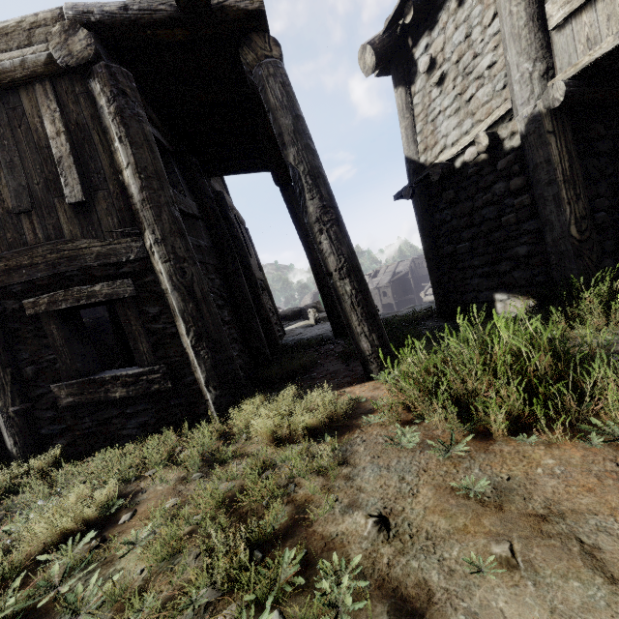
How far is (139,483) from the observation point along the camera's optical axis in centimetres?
278

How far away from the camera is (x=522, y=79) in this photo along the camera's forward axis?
425 centimetres

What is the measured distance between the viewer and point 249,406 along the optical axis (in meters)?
3.60

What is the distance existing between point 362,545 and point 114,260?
3980 millimetres

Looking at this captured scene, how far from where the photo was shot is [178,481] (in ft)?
8.59

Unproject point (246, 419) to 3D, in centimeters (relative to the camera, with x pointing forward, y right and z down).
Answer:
(339, -69, 120)

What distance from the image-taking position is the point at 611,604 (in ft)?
3.31

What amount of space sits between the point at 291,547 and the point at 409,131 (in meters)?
7.46

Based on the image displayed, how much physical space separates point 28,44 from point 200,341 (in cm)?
432

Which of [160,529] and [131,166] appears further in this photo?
[131,166]

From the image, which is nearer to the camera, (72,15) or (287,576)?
(287,576)

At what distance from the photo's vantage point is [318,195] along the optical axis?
379 centimetres

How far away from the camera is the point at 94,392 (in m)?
3.83

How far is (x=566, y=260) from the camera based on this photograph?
13.8 feet

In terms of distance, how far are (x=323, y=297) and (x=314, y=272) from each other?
0.73 metres

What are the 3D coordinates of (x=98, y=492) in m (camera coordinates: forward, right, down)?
(2.49, -1.70, 1.48)

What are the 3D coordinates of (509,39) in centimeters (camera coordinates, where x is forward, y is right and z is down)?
(430, 278, -376)

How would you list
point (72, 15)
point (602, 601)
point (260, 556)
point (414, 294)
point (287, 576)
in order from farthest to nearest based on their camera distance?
point (414, 294), point (72, 15), point (260, 556), point (287, 576), point (602, 601)

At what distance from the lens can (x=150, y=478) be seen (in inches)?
105

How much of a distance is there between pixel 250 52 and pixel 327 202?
7.49 ft

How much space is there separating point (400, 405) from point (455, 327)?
10.0 feet

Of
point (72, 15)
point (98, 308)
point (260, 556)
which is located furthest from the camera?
point (98, 308)
